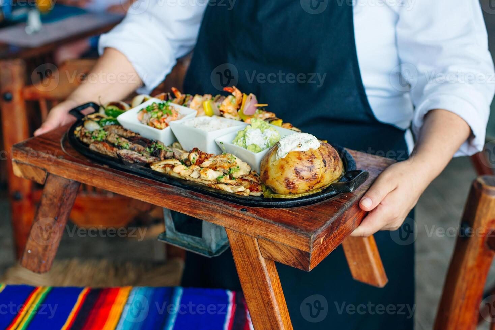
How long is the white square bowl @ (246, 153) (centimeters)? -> 10.5 centimeters
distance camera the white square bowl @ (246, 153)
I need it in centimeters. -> 92.0 centimeters
